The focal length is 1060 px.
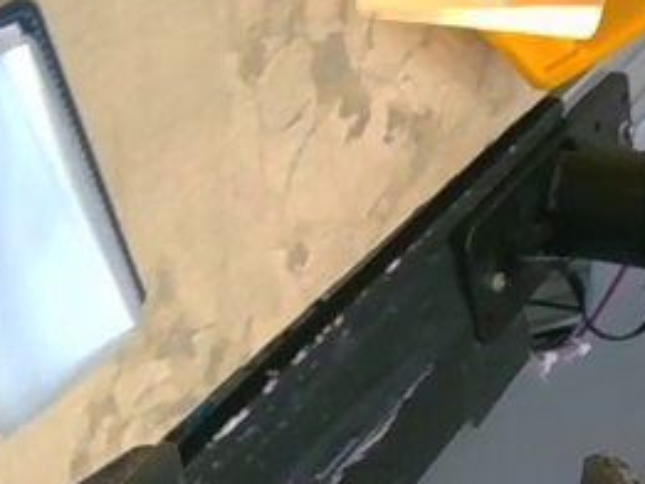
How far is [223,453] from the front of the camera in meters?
0.400

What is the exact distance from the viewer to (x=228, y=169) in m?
0.385

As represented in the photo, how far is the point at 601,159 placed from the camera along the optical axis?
1.813 feet

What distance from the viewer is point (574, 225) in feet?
1.810

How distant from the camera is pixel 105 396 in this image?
1.163ft

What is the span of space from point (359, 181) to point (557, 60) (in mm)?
116

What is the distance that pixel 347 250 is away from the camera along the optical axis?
45.0 cm

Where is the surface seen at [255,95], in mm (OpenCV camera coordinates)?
(-23, -52, 390)

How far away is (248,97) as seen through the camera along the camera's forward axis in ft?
1.268

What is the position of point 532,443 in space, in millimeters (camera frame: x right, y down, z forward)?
(125, 119, 615)

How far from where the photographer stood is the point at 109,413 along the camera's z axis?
0.357 m

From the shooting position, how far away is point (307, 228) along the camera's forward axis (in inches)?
16.82

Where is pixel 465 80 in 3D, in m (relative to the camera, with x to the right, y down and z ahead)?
(0.070, -0.077, 0.506)

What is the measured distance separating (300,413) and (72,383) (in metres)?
0.136

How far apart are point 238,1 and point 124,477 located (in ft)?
0.891
